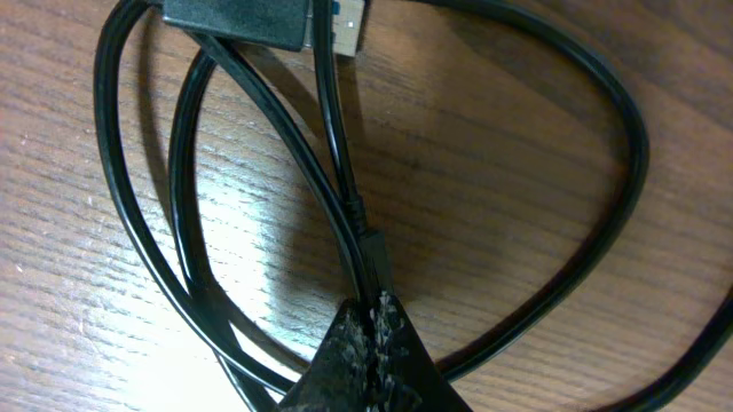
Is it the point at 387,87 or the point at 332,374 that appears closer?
the point at 332,374

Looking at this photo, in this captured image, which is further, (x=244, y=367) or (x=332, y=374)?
(x=244, y=367)

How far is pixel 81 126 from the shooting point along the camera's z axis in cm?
9.0

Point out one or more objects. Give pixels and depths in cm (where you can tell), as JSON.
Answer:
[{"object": "plug", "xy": [263, 17], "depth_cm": 7.7}, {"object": "black cables", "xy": [636, 128]}]

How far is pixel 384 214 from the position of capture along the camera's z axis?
0.098 metres

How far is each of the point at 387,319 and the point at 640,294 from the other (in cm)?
7.8

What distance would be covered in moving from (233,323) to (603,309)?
10.6cm

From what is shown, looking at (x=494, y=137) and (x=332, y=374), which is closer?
(x=332, y=374)

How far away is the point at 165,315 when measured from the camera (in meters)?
0.101

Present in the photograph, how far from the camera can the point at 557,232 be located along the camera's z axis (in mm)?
102

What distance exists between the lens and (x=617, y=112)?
0.095 meters

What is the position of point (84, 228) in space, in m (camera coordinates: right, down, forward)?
(-0.072, 0.006, 0.095)

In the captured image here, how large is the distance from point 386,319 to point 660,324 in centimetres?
8.7

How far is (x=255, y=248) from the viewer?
99 millimetres

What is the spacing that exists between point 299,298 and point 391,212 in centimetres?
3.4

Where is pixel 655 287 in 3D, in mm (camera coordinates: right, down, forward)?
(85, 24, 106)

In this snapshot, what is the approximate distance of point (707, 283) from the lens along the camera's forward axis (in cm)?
10.7

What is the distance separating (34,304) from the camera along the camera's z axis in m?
0.099
